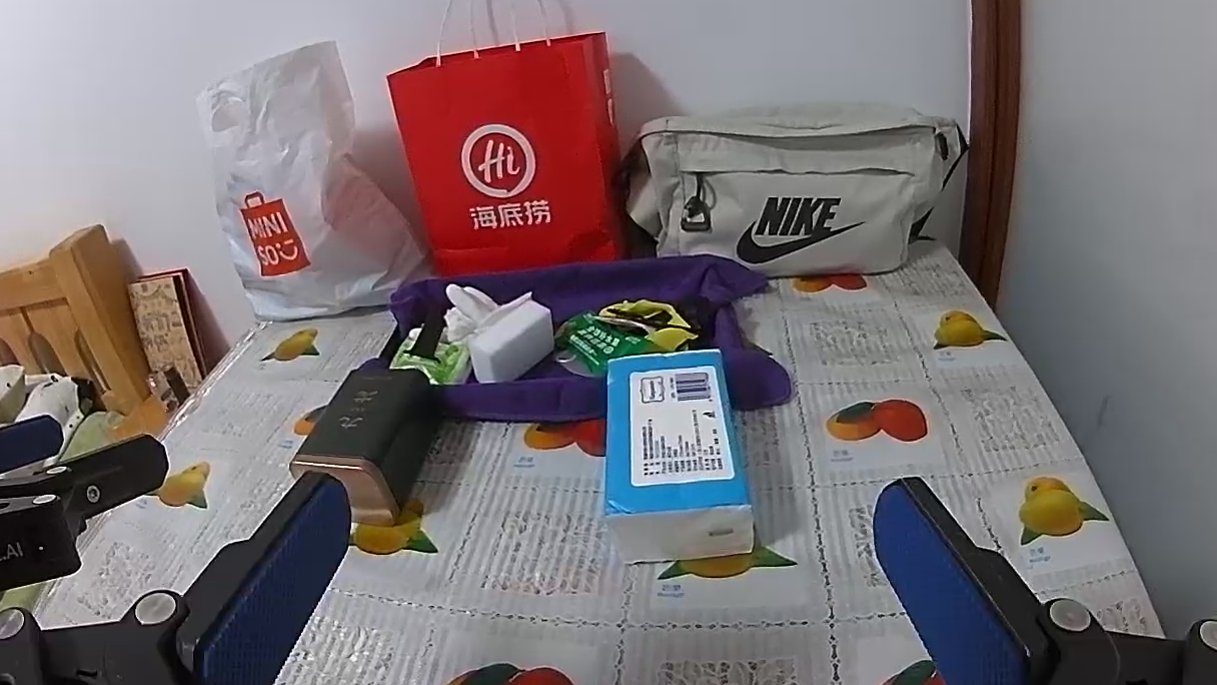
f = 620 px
Toward the purple cloth bag at 552,395, how far does the blue tissue pack at 676,467 need to go in each camera direction: left/right, up/down, forward/back?
[A] left by 4 inches, up by 1 inch and forward by 5 inches [B] left by 4 inches, down by 1 inch and forward by 5 inches [C] right by 4 inches, down by 1 inch and forward by 5 inches [D] right by 4 inches, up by 1 inch and forward by 5 inches
A
Quick check: is the blue tissue pack too wide for fingers that open to 6 inches?
[A] Yes [B] No
B
